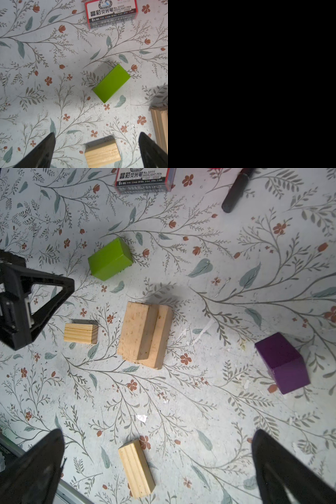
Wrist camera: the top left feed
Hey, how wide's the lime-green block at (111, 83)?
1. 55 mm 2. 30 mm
2.

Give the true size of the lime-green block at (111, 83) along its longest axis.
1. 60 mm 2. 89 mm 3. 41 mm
1.

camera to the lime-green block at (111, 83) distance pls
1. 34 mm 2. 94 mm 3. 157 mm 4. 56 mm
3.

